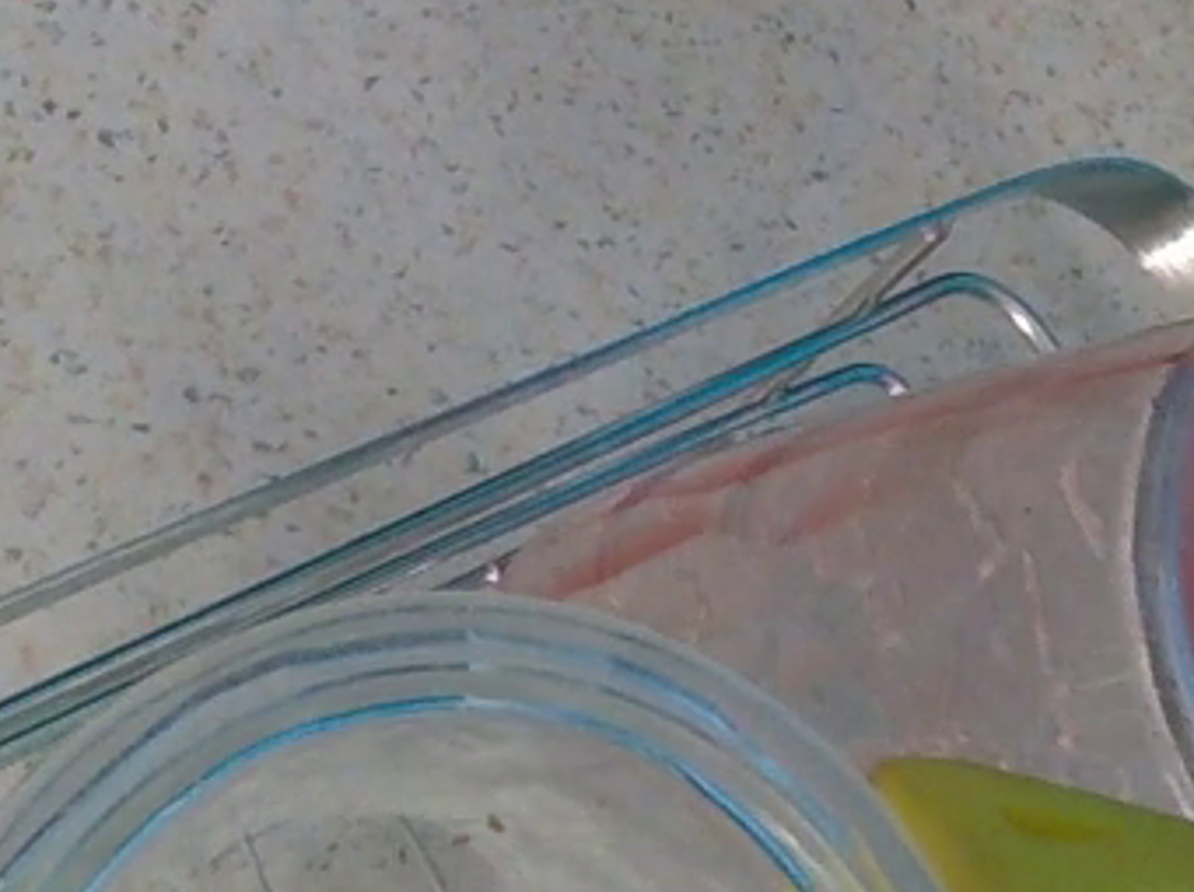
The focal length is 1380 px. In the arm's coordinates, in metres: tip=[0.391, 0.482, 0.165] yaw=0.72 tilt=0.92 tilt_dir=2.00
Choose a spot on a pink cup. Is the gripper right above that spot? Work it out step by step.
Pink cup: pixel (1027, 522)
Where the gripper would land: (97, 882)
Error right in the picture: about 0.059 m
Error up in the picture: about 0.028 m
Picture right, in the arm's axes = (cos(yaw), sin(yaw)) = (cos(0.72), sin(0.72)) = (0.752, 0.659)
Picture up, in the arm's axes = (-sin(yaw), cos(yaw)) = (-0.659, 0.752)
Move = error right * picture right + error up * picture up = 0.059 * (0.752, 0.659) + 0.028 * (-0.659, 0.752) = (0.026, 0.060) m
Target = tip + move = (0.391, 0.482) + (0.026, 0.060) = (0.417, 0.542) m
Length of the move = sqrt(0.026^2 + 0.060^2) = 0.065 m
Lined up (within 0.02 m)? 0.065 >= 0.02, so no
